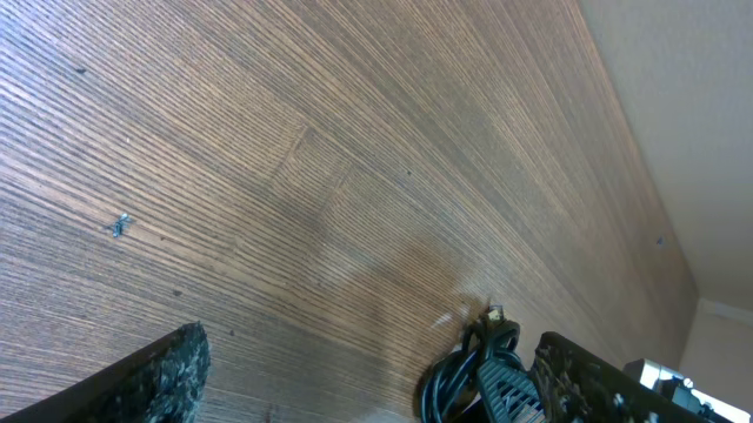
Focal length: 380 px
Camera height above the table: 20.0 cm
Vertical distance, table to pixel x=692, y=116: 6.4 cm
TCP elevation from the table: 12.8 cm
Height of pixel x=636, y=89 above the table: 1.9 cm
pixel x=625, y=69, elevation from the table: 1.5 cm
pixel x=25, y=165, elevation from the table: 0.0 cm
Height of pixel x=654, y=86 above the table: 3.7 cm
